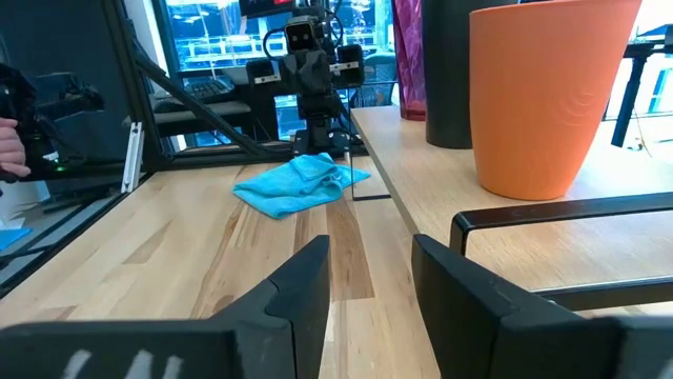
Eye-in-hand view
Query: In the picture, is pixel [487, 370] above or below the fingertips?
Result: below
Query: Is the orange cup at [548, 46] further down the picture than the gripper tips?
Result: no
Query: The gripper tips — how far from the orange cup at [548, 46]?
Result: roughly 5.1in
